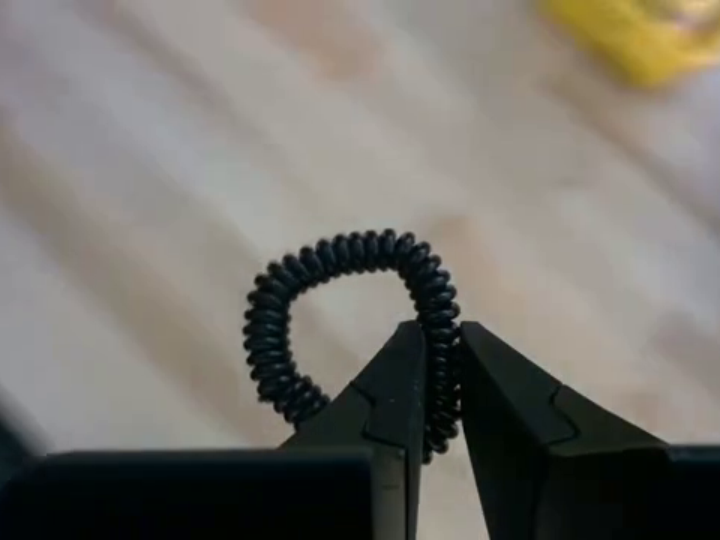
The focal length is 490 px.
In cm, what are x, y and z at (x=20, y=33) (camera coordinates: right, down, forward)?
(-19.6, -13.7, 30.2)

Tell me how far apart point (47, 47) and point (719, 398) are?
42.1 cm

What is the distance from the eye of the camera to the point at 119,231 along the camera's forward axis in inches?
10.87

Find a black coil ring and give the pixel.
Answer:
(354, 324)

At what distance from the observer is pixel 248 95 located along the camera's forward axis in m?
0.282

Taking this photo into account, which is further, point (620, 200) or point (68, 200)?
point (68, 200)

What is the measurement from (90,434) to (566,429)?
0.870 feet

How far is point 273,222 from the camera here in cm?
27.0

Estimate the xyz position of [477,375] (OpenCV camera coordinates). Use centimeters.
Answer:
(2.1, 1.9, 8.7)

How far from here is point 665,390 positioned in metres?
0.240

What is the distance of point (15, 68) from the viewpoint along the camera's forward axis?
0.299m

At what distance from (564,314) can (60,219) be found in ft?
0.909

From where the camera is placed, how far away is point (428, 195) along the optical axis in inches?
10.46

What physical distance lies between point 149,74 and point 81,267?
0.115m

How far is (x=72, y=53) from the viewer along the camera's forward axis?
11.65 inches

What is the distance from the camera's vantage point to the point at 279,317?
11.0 centimetres

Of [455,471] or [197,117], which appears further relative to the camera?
[197,117]
